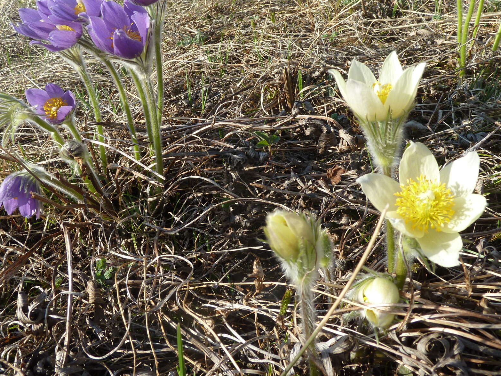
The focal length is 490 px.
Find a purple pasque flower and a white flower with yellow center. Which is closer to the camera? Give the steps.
Purple pasque flower: at (47, 30), depth: about 34.1 cm
White flower with yellow center: at (430, 201), depth: about 25.2 cm
Depths: 25.2 < 34.1
Answer: white flower with yellow center
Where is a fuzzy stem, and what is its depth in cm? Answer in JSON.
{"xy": [149, 115], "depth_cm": 36.4}
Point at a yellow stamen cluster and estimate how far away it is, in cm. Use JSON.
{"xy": [425, 204], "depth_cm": 25.1}
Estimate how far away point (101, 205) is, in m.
0.364
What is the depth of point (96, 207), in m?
0.369
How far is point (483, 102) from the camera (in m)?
0.430
